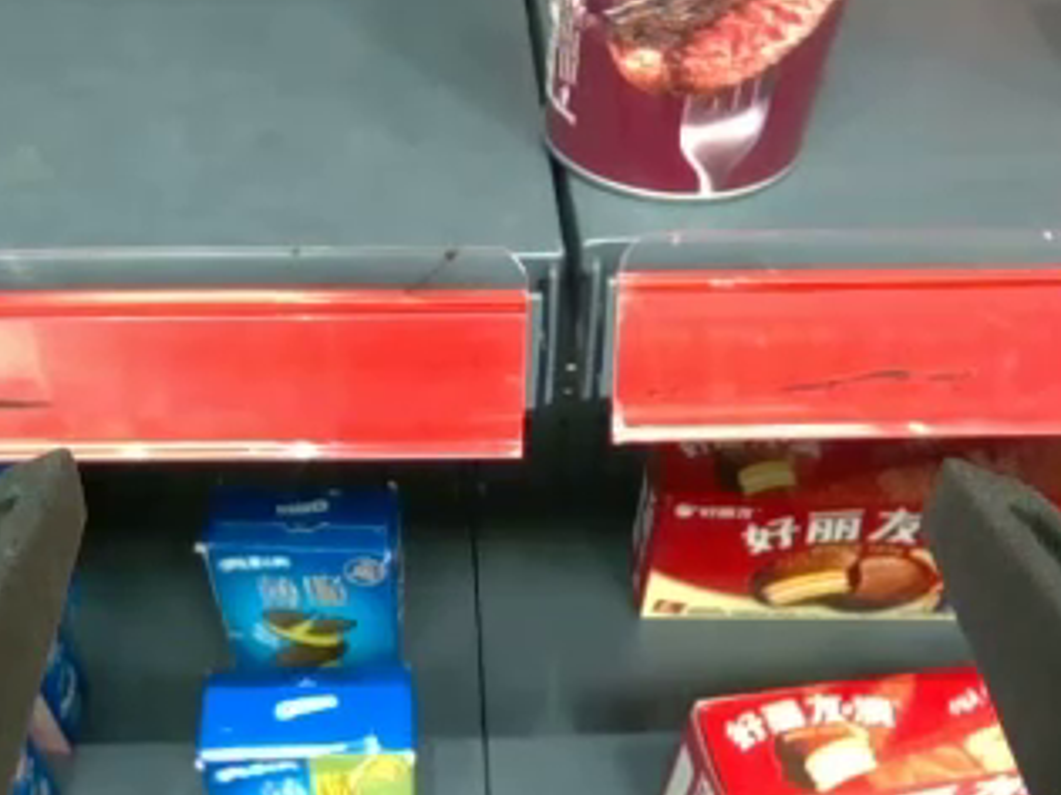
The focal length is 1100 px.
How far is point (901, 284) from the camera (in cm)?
27.0
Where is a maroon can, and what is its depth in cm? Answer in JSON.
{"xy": [695, 1], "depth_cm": 24.7}
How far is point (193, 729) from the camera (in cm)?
61.9
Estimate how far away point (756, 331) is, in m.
0.276
